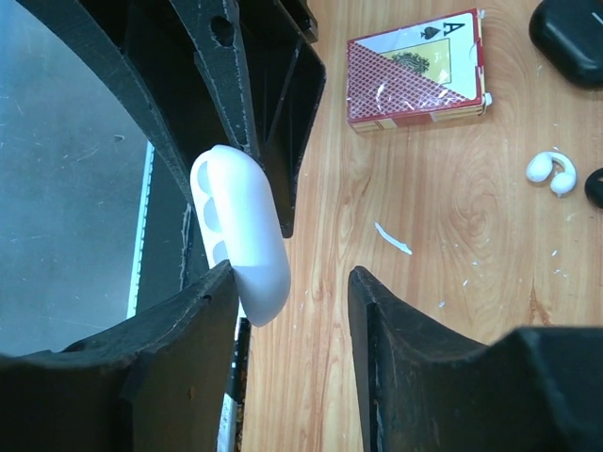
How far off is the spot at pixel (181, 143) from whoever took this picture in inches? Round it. ~6 in
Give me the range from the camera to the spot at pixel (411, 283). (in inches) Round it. ~11 in
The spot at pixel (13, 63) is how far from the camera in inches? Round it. ~21 in
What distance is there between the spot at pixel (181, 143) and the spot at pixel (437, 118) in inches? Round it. ~7 in
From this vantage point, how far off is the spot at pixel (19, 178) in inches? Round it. ~20 in
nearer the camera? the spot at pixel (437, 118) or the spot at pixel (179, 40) the spot at pixel (179, 40)
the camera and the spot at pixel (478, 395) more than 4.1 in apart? no
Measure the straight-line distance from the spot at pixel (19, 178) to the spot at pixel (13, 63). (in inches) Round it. ~6 in
